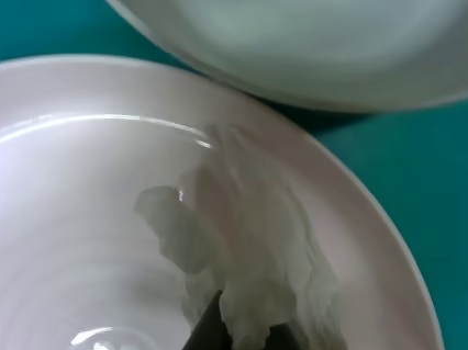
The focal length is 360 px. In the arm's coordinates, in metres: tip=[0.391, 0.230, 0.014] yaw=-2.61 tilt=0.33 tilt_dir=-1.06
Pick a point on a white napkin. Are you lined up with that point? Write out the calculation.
White napkin: at (229, 223)
Going straight down, the gripper lands at: (241, 286)
Gap right in the picture ≈ -0.003 m
Gap up in the picture ≈ 0.022 m
Picture right, in the arm's axes = (cos(yaw), sin(yaw)) = (cos(-2.61), sin(-2.61)) = (-0.862, -0.507)
Picture up, in the arm's axes = (-sin(yaw), cos(yaw)) = (0.507, -0.862)
Move = gap right × picture right + gap up × picture up = -0.003 × (-0.862, -0.507) + 0.022 × (0.507, -0.862) = (0.014, -0.017) m
Goal = tip + move = (0.391, 0.230) + (0.014, -0.017) = (0.405, 0.213) m
Distance to move = √(0.014² + (-0.017)²) = 0.022 m
Lined up (within 0.02 m)? 0.022 ≥ 0.02, so no
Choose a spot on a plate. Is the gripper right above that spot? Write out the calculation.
Plate: at (36, 282)
Going straight down, the gripper lands at: (241, 286)
Gap right in the picture ≈ -0.063 m
Gap up in the picture ≈ 0.002 m
Picture right, in the arm's axes = (cos(yaw), sin(yaw)) = (cos(-2.61), sin(-2.61)) = (-0.862, -0.507)
Picture up, in the arm's axes = (-sin(yaw), cos(yaw)) = (0.507, -0.862)
Move = gap right × picture right + gap up × picture up = -0.063 × (-0.862, -0.507) + 0.002 × (0.507, -0.862) = (0.055, 0.030) m
Goal = tip + move = (0.391, 0.230) + (0.055, 0.030) = (0.446, 0.260) m
Distance to move = √(0.055² + 0.030²) = 0.063 m
Lined up (within 0.02 m)? 0.063 ≥ 0.02, so no
